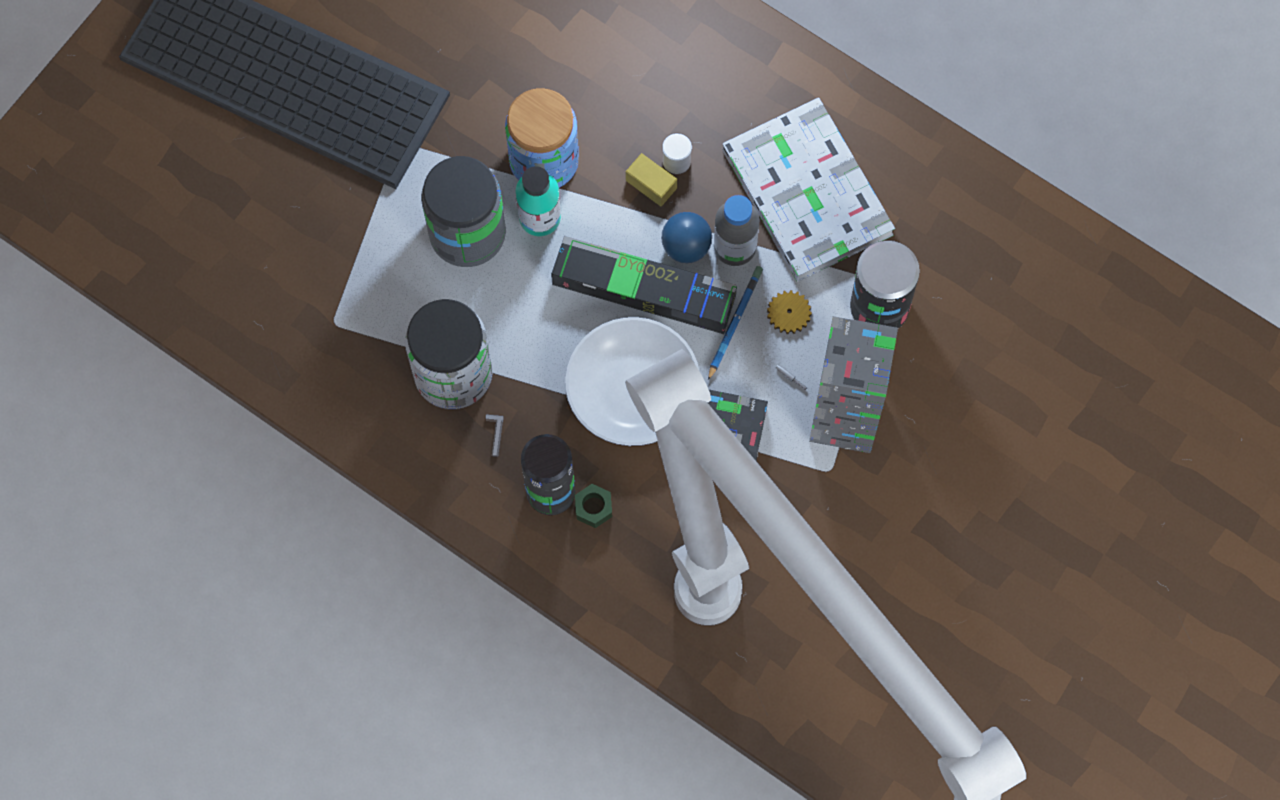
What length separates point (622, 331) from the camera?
114.22 inches

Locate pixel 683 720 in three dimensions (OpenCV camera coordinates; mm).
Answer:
(58, 426, 3515)

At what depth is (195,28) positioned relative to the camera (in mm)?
3018

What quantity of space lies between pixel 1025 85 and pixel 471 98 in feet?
3.574

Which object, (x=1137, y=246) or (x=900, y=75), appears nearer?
(x=1137, y=246)

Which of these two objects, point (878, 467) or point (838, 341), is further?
point (878, 467)

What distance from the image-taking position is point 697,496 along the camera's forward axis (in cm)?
253.9

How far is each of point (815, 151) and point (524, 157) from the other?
1.089ft

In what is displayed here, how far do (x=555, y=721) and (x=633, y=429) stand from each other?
2.486 ft

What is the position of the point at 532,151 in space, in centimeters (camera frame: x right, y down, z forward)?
(-11.7, -27.0, 287.1)

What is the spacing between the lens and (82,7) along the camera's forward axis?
12.602ft

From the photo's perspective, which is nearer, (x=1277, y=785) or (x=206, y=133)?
(x=1277, y=785)

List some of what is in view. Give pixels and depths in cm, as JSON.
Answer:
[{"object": "bowl", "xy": [609, 371], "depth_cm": 290.2}, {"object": "pencil", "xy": [735, 320], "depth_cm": 291.5}]

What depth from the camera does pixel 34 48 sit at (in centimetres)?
382.1

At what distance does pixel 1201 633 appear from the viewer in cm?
281.3

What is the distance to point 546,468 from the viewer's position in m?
2.733

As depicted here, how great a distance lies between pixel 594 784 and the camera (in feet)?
11.447

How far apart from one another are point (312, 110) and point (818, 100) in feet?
1.875
